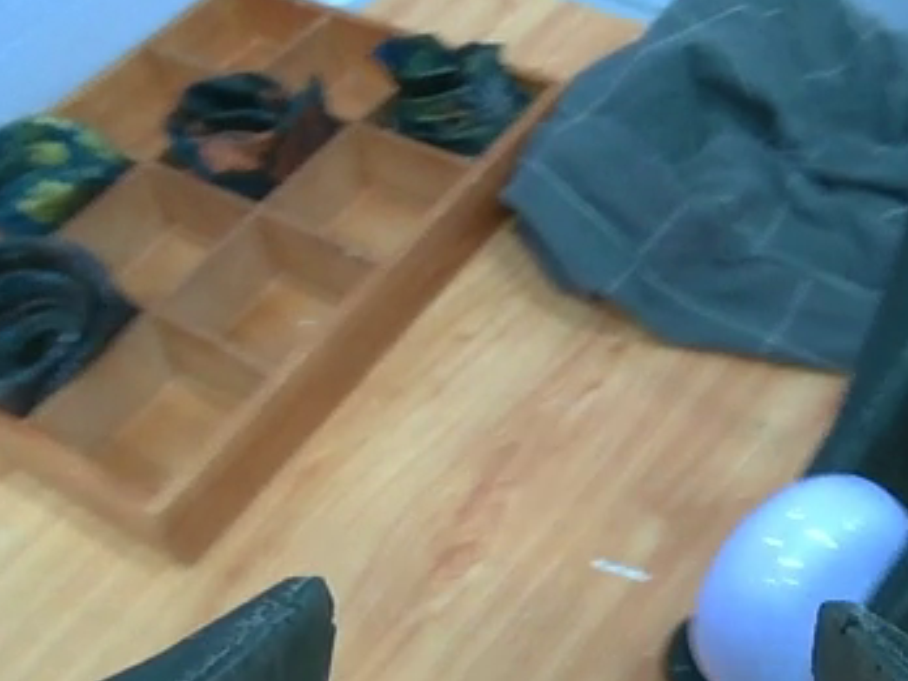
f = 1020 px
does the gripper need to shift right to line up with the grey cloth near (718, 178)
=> Yep
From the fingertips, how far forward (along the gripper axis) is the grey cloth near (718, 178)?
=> 38.1 cm
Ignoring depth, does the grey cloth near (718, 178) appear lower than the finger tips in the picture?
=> Nope
